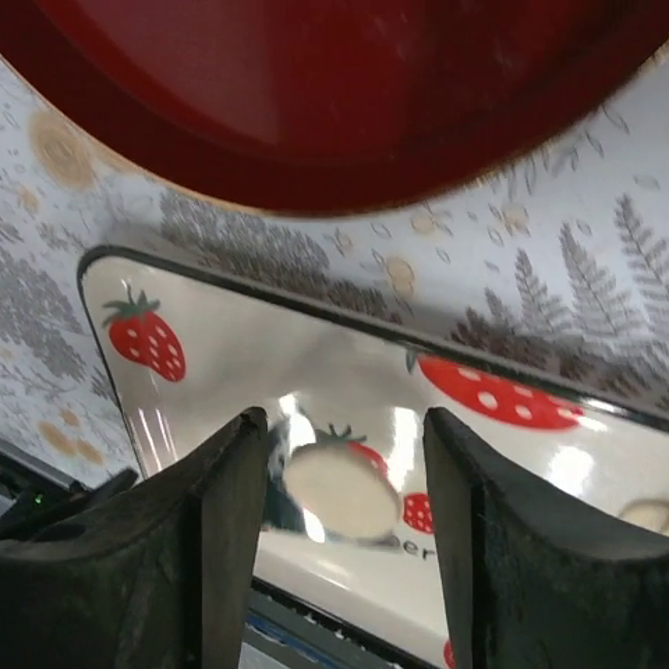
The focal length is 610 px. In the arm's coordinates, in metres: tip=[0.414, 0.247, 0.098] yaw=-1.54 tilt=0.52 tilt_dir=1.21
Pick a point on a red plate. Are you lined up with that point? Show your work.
Red plate: pixel (300, 105)
Spot straight below the gripper: (469, 245)
Offset right in the image ≈ -0.064 m
Offset up in the image ≈ 0.041 m
Image right, in the arm's axes = (cos(yaw), sin(yaw)) = (cos(-1.54), sin(-1.54)) = (0.031, -1.000)
Image up, in the arm's axes = (-sin(yaw), cos(yaw)) = (1.000, 0.031)
Move = offset right × image right + offset up × image up = -0.064 × (0.031, -1.000) + 0.041 × (1.000, 0.031) = (0.039, 0.065) m
Target = tip + move = (0.414, 0.247) + (0.039, 0.065) = (0.453, 0.312) m
Length of the move = √(0.039² + 0.065²) = 0.076 m
Lined up (within 0.02 m)? 0.076 ≥ 0.02, so no
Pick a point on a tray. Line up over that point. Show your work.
Tray: pixel (218, 347)
Spot straight below the gripper: (469, 245)
Offset right in the image ≈ -0.125 m
Offset up in the image ≈ -0.093 m
Image right, in the arm's axes = (cos(yaw), sin(yaw)) = (cos(-1.54), sin(-1.54)) = (0.031, -1.000)
Image up, in the arm's axes = (-sin(yaw), cos(yaw)) = (1.000, 0.031)
Move = offset right × image right + offset up × image up = -0.125 × (0.031, -1.000) + (-0.093) × (1.000, 0.031) = (-0.097, 0.122) m
Target = tip + move = (0.414, 0.247) + (-0.097, 0.122) = (0.317, 0.369) m
Length of the move = √((-0.097)² + 0.122²) = 0.156 m
Lined up to begin with (within 0.02 m)? 0.156 ≥ 0.02, so no
